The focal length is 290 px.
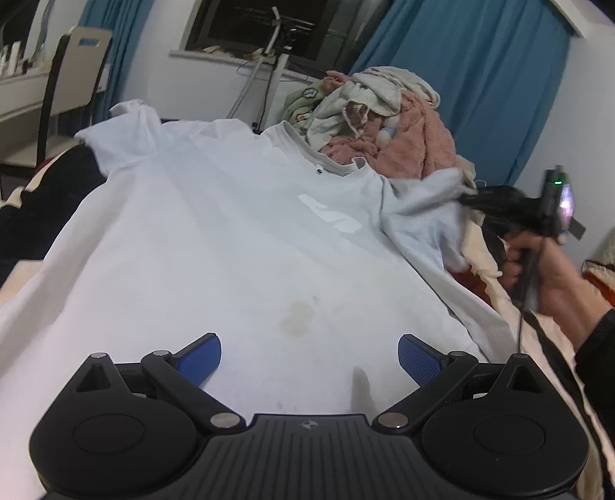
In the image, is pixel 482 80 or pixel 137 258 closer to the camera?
pixel 137 258

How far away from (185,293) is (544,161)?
2.342 m

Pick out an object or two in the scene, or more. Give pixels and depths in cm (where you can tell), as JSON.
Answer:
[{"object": "white T-shirt", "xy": [231, 239], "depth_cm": 25.7}, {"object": "metal stand", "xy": [276, 84], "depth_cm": 107.7}, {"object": "chair", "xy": [77, 77]}]

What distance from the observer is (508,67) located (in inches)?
47.71

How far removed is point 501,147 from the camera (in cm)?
158.9

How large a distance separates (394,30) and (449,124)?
27.39 inches

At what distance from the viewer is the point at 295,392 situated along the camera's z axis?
16.4 cm

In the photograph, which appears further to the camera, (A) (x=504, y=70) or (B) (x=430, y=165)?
(A) (x=504, y=70)

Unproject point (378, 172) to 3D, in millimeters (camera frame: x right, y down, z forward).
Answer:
(254, -364, 1026)

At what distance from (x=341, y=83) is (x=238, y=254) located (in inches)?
46.24

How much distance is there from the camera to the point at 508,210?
0.937 feet

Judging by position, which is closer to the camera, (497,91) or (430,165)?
(430,165)

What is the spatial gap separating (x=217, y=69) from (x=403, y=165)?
3.750 ft

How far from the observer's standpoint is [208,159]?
0.366m

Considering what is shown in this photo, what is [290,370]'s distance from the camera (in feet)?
0.574

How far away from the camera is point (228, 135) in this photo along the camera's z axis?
1.409ft

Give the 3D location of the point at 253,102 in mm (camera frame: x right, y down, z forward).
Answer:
(-289, -846, 1266)

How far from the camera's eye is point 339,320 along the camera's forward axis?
0.752ft
